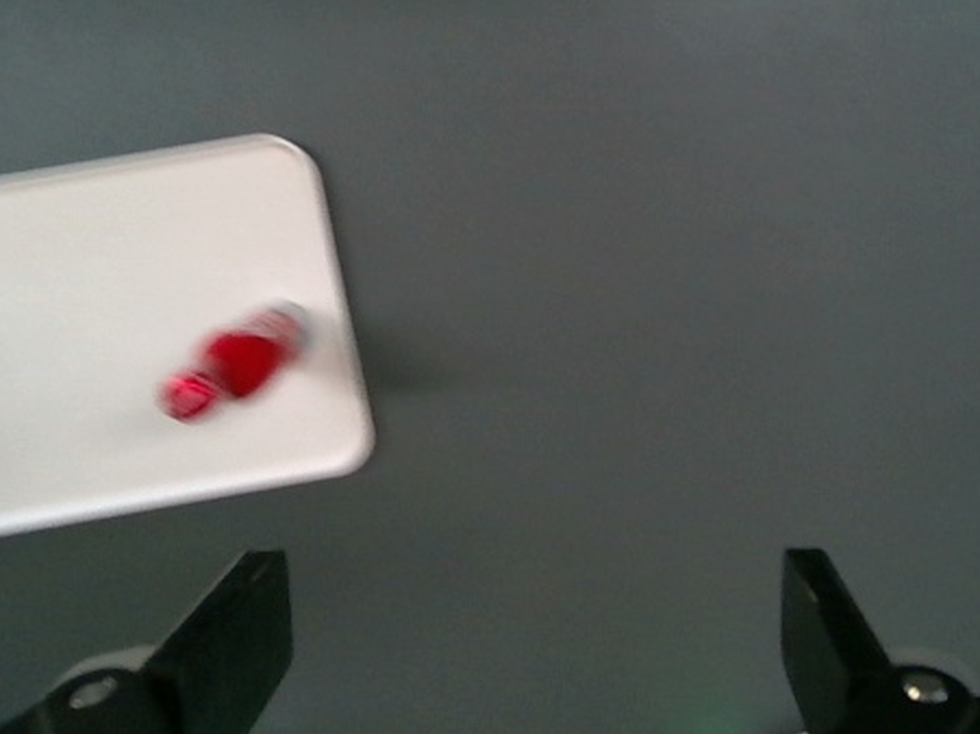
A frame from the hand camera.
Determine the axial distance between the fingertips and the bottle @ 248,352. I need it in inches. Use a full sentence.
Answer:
Depth-wise, along the approach, the bottle @ 248,352 lies in front of the fingers by 14.1 in.
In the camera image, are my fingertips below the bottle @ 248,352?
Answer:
Yes.
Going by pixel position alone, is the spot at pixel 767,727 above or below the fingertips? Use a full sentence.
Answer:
The spot at pixel 767,727 appears below the fingertips in the picture.
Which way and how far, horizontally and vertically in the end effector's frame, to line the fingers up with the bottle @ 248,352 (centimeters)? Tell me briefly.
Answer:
The gripper should go 19.7 cm left and 4.0 cm down.
